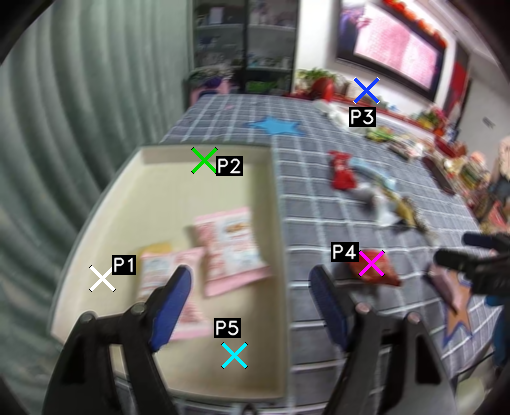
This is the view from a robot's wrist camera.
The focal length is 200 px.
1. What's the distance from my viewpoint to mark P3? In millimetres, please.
I'd say 1626 mm.
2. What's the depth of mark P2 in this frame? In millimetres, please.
Maybe 271 mm.
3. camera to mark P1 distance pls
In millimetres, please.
The depth is 149 mm.
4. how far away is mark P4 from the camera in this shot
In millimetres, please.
I'd say 153 mm.
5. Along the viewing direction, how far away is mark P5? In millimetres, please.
Around 120 mm.
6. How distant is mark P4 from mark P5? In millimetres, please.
It comes to 142 mm.
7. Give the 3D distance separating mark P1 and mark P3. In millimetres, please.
roughly 2616 mm
